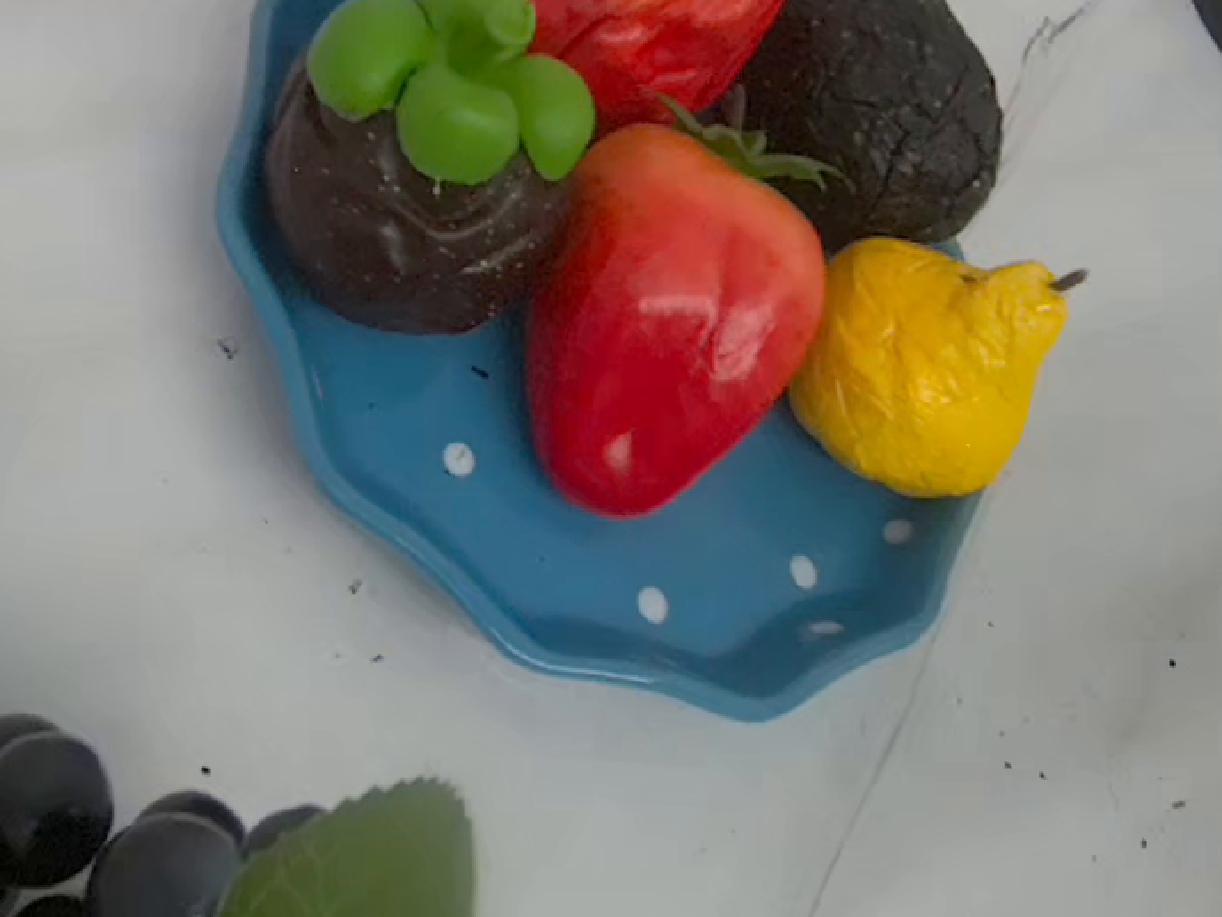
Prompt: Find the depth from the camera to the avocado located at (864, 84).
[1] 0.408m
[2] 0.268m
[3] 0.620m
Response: 2

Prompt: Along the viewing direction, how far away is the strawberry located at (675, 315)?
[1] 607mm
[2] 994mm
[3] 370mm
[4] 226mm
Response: 4

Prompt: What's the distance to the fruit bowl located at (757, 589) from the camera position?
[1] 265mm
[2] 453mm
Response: 1

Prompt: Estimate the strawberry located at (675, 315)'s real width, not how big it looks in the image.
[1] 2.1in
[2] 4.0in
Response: 1

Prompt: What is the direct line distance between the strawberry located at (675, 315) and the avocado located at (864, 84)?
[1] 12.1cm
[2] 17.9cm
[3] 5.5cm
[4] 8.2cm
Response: 4

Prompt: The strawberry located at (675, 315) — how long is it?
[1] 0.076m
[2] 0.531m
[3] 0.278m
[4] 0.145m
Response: 1

